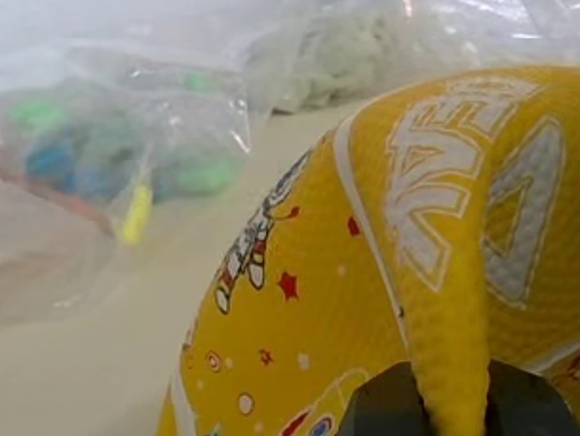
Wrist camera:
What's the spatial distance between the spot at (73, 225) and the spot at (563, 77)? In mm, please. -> 319 mm
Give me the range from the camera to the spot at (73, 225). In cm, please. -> 39.1 cm
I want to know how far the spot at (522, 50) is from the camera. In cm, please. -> 60.9 cm
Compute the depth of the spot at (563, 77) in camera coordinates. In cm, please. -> 10.9 cm
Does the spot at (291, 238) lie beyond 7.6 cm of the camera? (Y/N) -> Y
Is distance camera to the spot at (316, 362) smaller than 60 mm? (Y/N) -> N
